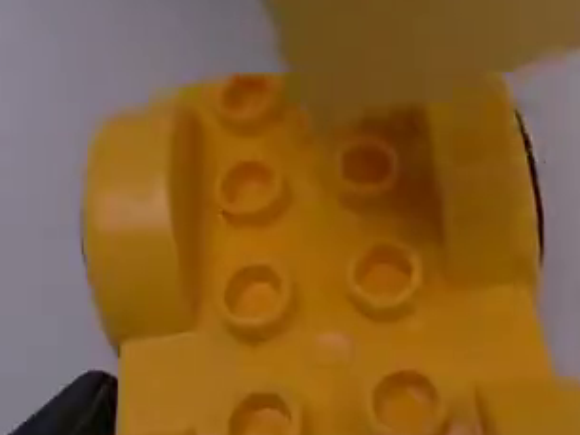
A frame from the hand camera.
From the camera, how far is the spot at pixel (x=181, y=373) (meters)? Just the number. 0.083
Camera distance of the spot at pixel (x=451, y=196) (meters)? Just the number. 0.078
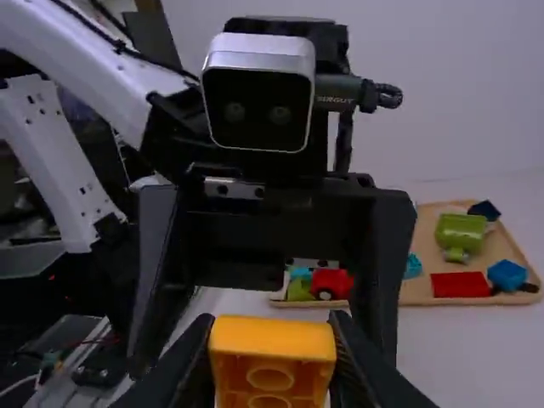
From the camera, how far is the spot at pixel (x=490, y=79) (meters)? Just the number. 0.637
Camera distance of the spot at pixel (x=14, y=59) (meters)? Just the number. 0.324
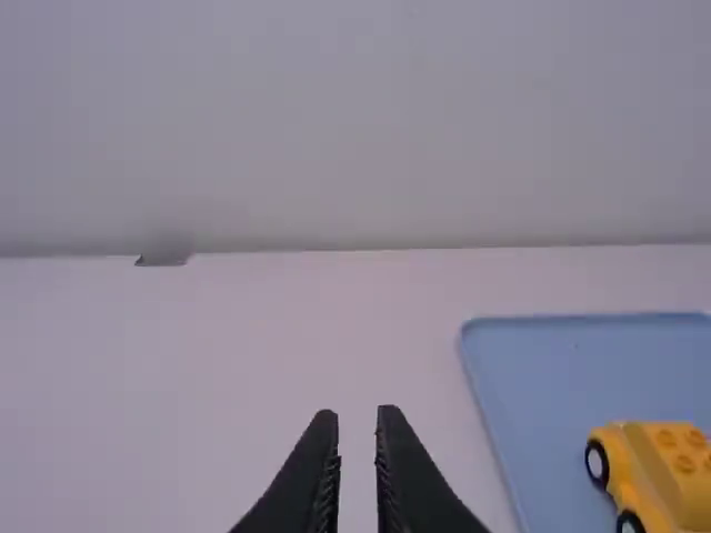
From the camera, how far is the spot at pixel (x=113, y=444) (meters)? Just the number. 0.320
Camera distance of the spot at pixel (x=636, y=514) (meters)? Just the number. 0.238
